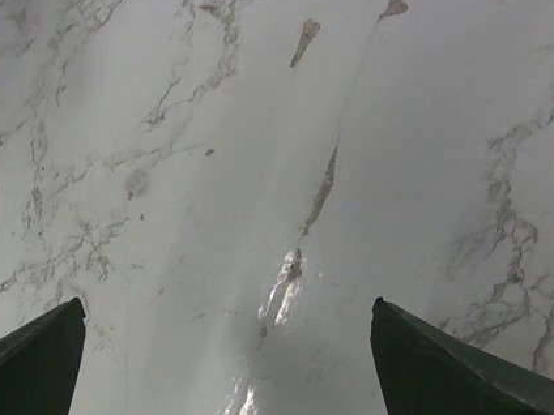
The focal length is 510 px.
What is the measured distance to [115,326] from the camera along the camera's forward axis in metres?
0.21

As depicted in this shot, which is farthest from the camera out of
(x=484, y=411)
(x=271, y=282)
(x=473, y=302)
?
(x=271, y=282)

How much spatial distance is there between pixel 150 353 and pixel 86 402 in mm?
39

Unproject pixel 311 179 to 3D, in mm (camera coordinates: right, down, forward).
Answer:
(13, -11, 201)

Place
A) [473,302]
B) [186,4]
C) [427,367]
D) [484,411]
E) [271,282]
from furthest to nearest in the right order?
[186,4] > [271,282] > [473,302] > [427,367] > [484,411]

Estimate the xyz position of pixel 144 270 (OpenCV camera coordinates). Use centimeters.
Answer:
(-5.8, 2.7, 21.6)

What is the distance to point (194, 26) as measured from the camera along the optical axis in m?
0.23

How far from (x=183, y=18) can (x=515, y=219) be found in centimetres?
16.4

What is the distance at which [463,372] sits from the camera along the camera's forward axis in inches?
3.65

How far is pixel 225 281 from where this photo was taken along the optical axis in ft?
0.67

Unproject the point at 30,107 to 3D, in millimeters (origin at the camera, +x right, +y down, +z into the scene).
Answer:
(-128, -52, 258)

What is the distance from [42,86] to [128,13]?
59mm

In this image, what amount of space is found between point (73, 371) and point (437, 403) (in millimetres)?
93

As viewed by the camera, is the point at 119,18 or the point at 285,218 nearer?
the point at 285,218

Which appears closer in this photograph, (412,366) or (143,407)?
(412,366)

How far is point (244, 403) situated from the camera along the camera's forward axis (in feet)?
0.62

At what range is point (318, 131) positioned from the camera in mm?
204

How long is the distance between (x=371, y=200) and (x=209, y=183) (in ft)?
0.22

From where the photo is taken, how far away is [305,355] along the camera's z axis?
0.613ft

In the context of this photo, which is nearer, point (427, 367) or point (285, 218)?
point (427, 367)

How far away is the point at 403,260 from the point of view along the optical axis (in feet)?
0.60

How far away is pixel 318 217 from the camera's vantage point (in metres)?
0.20

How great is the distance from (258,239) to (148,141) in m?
0.07
